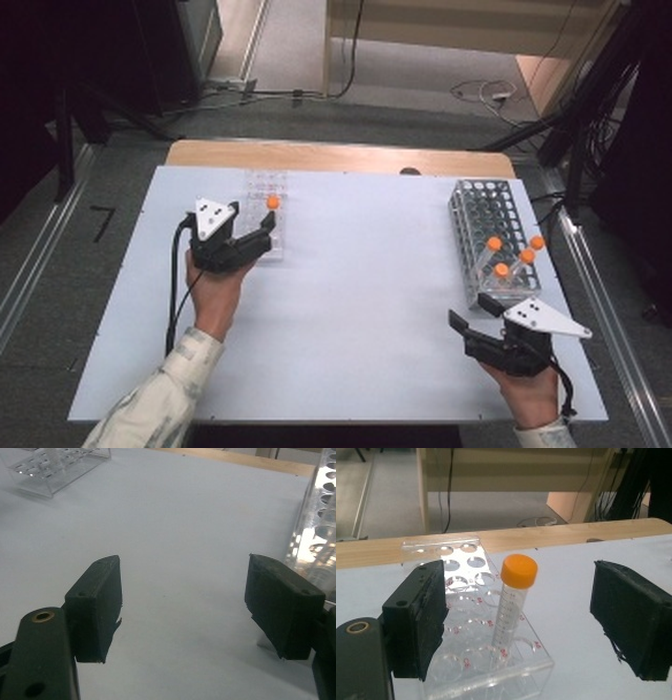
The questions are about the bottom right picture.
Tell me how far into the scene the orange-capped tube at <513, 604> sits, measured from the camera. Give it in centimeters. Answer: 15.6 centimeters
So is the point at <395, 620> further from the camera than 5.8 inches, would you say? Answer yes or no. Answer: no
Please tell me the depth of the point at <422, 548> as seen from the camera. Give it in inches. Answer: 9.3 inches
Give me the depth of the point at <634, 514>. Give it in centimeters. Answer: 147.1 centimeters
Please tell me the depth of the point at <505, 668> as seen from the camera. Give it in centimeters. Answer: 14.8 centimeters
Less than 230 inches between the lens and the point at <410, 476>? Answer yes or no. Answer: yes
